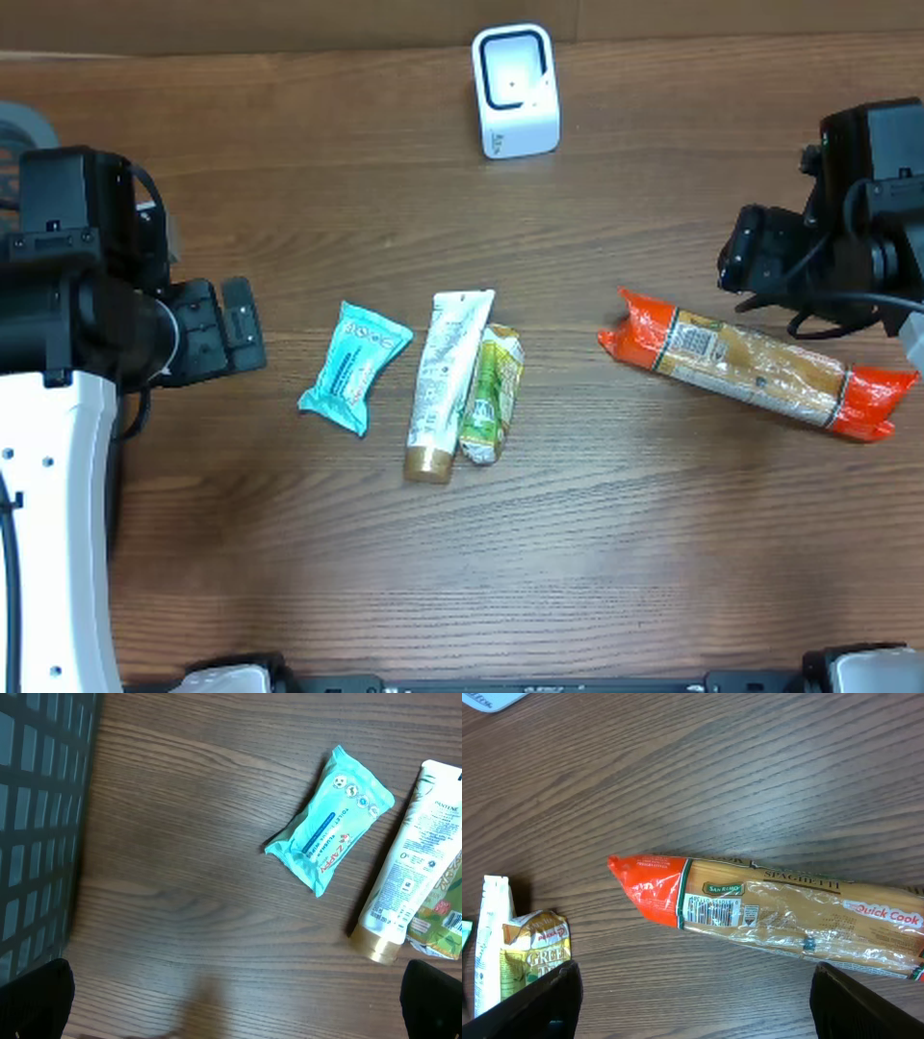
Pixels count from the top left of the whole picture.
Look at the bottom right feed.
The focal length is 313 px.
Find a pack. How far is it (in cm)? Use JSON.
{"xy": [813, 919], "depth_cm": 22.8}
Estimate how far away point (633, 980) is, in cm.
32.3
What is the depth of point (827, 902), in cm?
22.2
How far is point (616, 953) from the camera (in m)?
0.326
